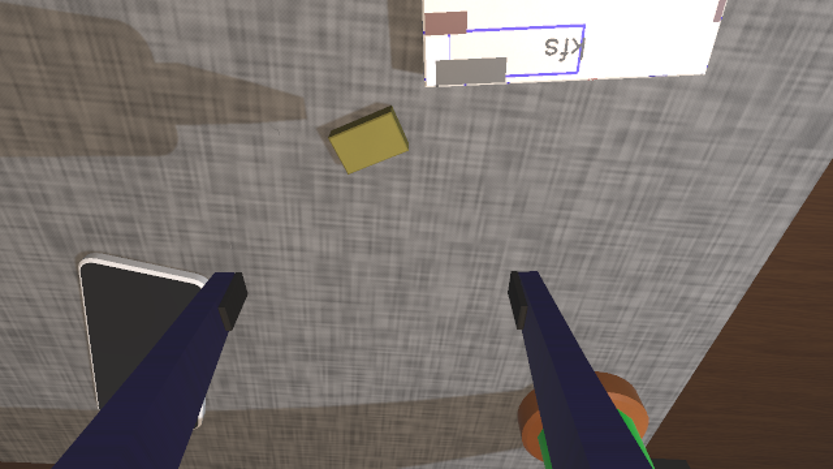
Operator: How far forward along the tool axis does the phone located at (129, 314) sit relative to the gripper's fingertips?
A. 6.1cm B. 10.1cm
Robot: B
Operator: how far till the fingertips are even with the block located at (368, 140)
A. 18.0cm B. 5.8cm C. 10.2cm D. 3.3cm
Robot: C
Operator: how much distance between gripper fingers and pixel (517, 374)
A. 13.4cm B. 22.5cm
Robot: B
